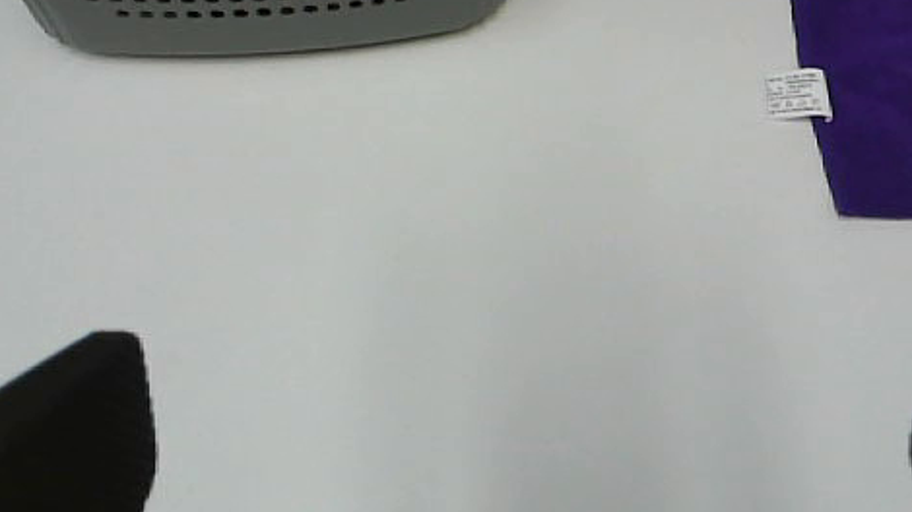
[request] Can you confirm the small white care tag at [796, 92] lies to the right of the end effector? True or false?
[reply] true
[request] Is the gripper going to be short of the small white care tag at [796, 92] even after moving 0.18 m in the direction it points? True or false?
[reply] true
